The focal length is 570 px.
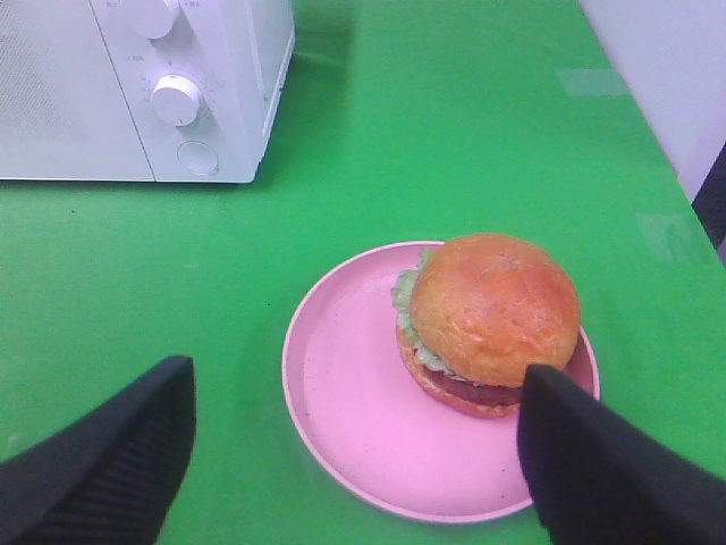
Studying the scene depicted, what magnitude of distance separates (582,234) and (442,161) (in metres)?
0.149

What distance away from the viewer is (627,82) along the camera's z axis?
648 mm

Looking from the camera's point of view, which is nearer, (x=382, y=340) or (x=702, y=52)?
(x=382, y=340)

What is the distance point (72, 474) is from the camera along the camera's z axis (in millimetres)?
72

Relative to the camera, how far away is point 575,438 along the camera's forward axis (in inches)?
3.81

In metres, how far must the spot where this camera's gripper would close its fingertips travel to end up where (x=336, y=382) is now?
0.274

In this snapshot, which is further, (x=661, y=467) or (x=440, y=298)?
(x=440, y=298)

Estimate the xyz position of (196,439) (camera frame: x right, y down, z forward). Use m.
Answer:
(-0.106, 0.120, 0.365)

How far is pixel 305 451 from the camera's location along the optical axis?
357mm

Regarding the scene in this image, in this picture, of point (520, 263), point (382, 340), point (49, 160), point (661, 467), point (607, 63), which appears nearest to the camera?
point (661, 467)

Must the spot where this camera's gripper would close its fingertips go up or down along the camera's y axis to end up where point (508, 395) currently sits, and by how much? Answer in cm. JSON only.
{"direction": "down", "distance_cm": 5.6}

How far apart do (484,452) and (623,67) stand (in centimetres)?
50.8

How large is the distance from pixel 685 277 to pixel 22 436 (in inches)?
19.23

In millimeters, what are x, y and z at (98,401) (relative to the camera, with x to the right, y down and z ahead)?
(-179, 101, 386)

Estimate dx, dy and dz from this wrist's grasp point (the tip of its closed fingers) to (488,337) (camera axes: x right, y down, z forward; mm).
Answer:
(70, 17, 196)

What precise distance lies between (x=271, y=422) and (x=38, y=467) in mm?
309

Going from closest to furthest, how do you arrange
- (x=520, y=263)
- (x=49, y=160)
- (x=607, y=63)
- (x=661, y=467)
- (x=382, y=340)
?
(x=661, y=467) < (x=520, y=263) < (x=382, y=340) < (x=49, y=160) < (x=607, y=63)

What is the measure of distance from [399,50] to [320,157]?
231 millimetres

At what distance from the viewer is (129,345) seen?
1.368ft

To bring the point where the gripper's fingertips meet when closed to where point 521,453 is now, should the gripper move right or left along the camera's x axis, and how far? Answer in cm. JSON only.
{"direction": "right", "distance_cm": 3.3}

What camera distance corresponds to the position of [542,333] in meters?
0.317

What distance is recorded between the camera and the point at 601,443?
89mm

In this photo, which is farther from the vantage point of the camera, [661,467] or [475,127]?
[475,127]

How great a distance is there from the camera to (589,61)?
0.676 m

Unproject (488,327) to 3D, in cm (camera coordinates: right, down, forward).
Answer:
(7.0, 4.2, 31.7)

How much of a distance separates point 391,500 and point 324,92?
45.7cm

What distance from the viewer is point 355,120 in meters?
0.606
